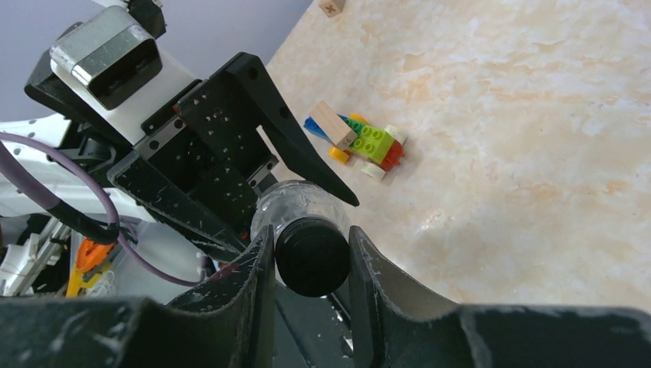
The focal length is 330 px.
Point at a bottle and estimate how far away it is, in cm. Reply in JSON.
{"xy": [324, 225], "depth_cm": 12.9}
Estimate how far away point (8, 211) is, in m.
0.410
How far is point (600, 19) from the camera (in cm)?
30.3
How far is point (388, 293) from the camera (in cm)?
7.7
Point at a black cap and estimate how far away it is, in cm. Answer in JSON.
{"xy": [312, 251], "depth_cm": 11.4}
